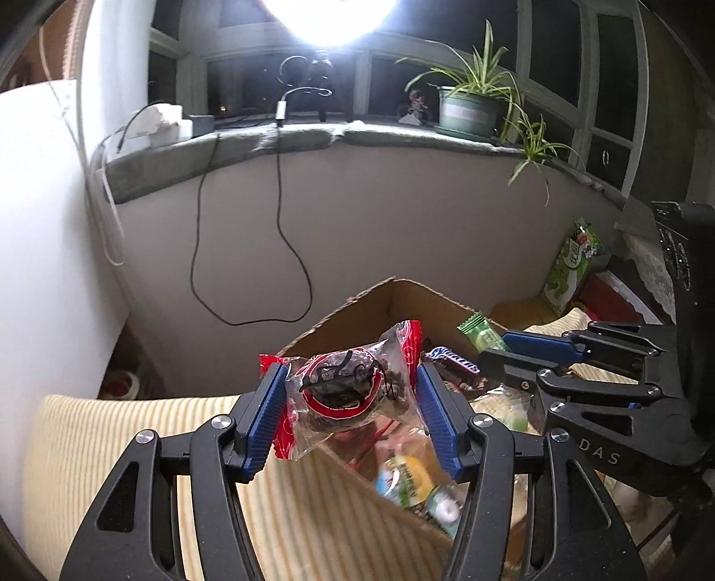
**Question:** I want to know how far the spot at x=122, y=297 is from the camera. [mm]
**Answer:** approx. 429 mm

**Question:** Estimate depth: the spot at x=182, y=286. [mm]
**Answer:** approx. 454 mm

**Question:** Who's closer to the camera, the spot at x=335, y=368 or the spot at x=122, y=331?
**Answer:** the spot at x=335, y=368

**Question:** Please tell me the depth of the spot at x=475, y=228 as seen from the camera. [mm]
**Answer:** approx. 555 mm

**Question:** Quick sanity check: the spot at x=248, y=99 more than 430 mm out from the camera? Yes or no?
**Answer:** yes

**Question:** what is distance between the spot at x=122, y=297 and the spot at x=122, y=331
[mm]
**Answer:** approx. 95 mm

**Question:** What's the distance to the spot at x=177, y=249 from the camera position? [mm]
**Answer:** approx. 411 mm

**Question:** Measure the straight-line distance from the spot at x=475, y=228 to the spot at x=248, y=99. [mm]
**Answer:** approx. 1030 mm

